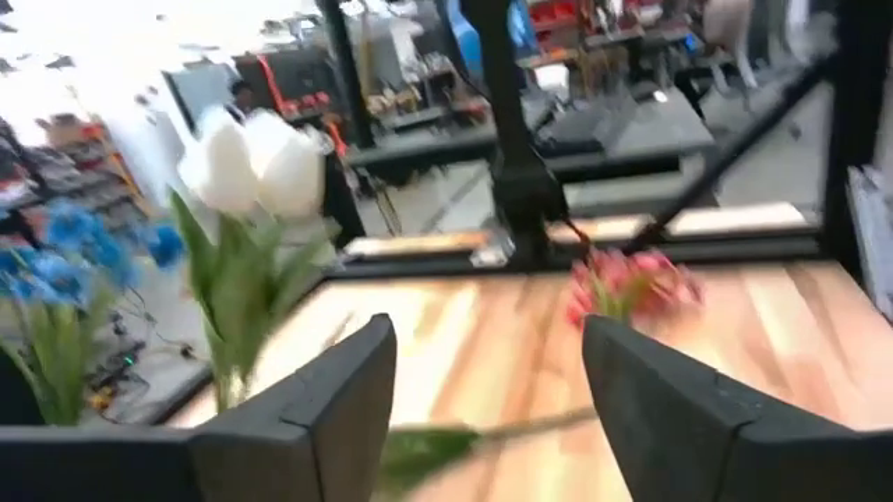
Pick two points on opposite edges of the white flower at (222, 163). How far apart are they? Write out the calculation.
Physical span ≈ 3.2 cm
Edge pixels: (180, 175), (248, 156)
Span in the image = √((248 − 180)² + (175 − 156)²) = 71 px
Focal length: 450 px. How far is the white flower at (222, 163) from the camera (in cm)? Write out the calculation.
Depth = focal length × physical span ÷ span in the image = 450 × 3.2 ÷ 71 = 20.3 cm
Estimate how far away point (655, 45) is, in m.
3.176
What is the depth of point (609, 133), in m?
0.929
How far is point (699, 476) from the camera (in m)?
0.064
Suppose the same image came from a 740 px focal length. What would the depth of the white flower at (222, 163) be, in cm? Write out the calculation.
Depth = focal length × physical span ÷ span in the image = 740 × 3.2 ÷ 71 = 33.4 cm
